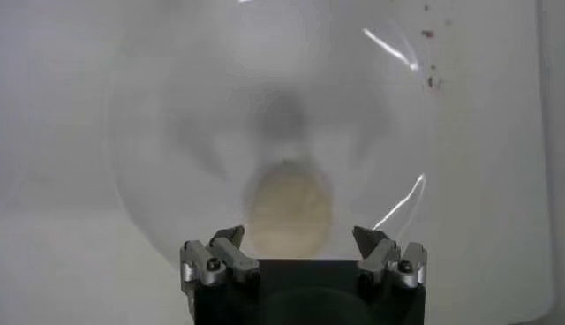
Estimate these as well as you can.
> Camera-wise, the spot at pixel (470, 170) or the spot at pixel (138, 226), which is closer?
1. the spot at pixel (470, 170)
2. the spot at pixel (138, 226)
2
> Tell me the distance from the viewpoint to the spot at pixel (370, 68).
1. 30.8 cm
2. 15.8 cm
1
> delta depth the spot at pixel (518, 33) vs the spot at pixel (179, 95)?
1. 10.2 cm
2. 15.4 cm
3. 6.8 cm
3
